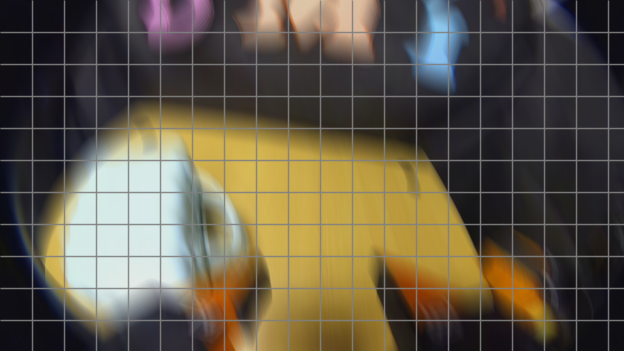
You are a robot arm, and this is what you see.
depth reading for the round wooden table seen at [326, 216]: 0.421 m
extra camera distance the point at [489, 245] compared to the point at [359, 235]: 0.169 m
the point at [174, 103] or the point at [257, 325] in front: the point at [257, 325]
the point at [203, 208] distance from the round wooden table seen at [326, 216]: 0.240 m
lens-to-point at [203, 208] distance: 0.325 m
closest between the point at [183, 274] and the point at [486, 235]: the point at [183, 274]
